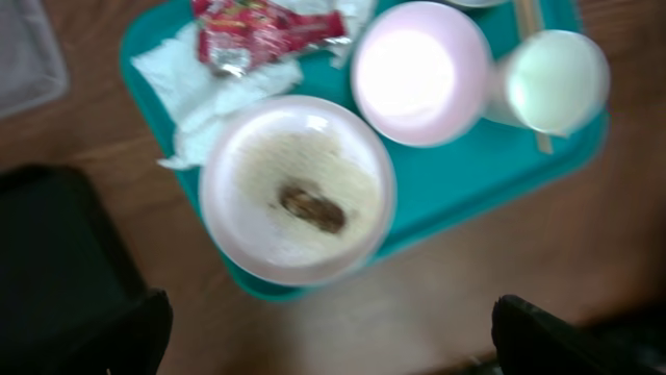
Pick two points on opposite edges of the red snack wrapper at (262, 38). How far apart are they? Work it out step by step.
Real size: about 12.3 cm
Opposite edges: (199, 38), (341, 38)
Size in pixels = 341 - 199 = 142 px
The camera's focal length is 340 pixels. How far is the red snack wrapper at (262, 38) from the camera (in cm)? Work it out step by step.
Distance = focal length * real size / size in pixels = 340 * 12.3 / 142 = 29.5 cm
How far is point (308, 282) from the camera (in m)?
0.343
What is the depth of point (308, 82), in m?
0.328
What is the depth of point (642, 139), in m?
0.362
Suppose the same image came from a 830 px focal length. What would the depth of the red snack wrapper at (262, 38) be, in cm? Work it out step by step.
Distance = focal length * real size / size in pixels = 830 * 12.3 / 142 = 71.9 cm
